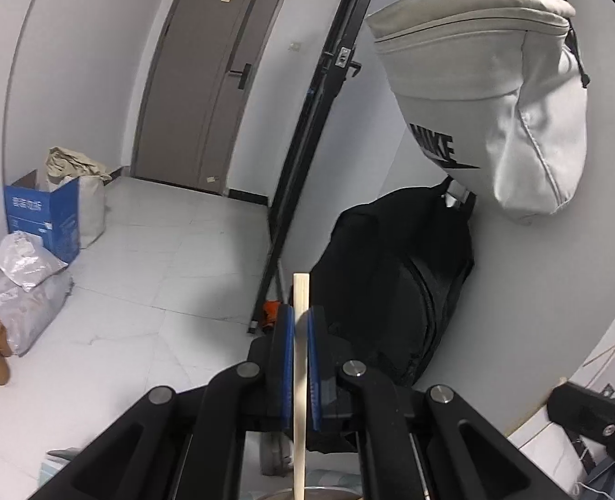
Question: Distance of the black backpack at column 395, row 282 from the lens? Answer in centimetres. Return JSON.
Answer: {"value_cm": 30.0}

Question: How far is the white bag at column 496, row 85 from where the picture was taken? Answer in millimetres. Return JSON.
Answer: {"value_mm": 145}

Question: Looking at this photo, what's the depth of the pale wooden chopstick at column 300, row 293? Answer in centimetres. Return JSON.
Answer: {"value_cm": 12.7}

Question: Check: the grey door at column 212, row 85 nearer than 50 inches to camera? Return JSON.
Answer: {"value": false}

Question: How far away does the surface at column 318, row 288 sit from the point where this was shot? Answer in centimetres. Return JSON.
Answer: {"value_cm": 44.1}

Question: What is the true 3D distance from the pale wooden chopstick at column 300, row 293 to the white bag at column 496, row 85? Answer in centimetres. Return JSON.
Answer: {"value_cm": 19.9}

